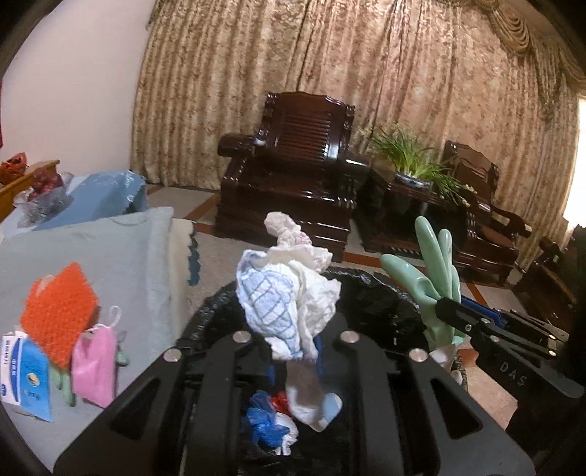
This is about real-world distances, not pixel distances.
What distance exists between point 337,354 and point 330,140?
172.1cm

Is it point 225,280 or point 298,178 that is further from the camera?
point 298,178

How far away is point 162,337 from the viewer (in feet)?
0.632

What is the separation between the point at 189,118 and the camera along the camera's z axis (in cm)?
174.3

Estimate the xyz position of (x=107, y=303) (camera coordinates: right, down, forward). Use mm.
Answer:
(-255, 86, 218)

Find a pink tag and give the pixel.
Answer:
[95,365]

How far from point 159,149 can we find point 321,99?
1650 mm

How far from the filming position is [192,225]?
484 millimetres

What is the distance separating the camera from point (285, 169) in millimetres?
1656

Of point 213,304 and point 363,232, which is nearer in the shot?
point 213,304

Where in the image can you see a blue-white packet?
(29, 377)

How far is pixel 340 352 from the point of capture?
0.075m

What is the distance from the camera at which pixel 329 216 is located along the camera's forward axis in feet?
3.992

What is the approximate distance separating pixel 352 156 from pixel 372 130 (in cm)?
73.1

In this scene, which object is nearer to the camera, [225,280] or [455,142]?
[225,280]

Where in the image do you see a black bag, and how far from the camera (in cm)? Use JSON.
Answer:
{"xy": [384, 292], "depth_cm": 31.1}

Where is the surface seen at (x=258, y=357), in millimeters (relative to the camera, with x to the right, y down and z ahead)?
(-13, 42, 72)

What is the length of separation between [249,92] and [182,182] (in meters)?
1.106

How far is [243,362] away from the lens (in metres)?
0.069

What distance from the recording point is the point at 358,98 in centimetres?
156.0

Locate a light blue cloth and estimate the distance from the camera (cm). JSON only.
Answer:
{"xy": [110, 248], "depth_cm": 30.4}

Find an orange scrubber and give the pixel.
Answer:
(58, 311)
